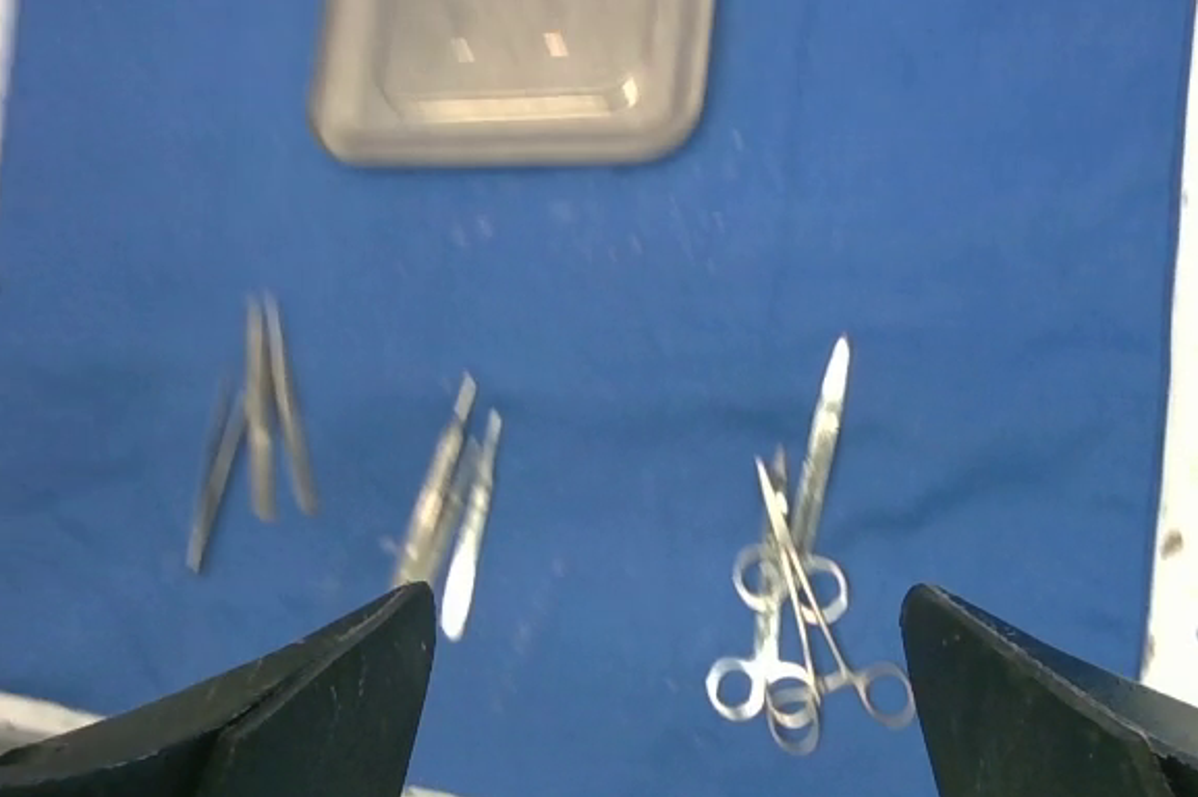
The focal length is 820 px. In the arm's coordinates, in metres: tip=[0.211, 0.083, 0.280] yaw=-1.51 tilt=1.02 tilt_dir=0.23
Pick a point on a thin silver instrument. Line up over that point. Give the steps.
Thin silver instrument: at (457, 598)
Spot straight below the gripper: (818, 605)
Offset right in the picture ≈ -0.197 m
Offset up in the picture ≈ 0.004 m
Picture right, in the arm's axes = (cos(yaw), sin(yaw)) = (cos(-1.51), sin(-1.51)) = (0.061, -0.998)
Picture up, in the arm's axes = (-sin(yaw), cos(yaw)) = (0.998, 0.061)
Move = offset right × picture right + offset up × picture up = -0.197 × (0.061, -0.998) + 0.004 × (0.998, 0.061) = (-0.008, 0.197) m
New position = tip + move = (0.211, 0.083) + (-0.008, 0.197) = (0.203, 0.280) m
Length of the move = √((-0.008)² + 0.197²) = 0.197 m
Lined up before moving (within 0.02 m)? 0.197 ≥ 0.02, so no
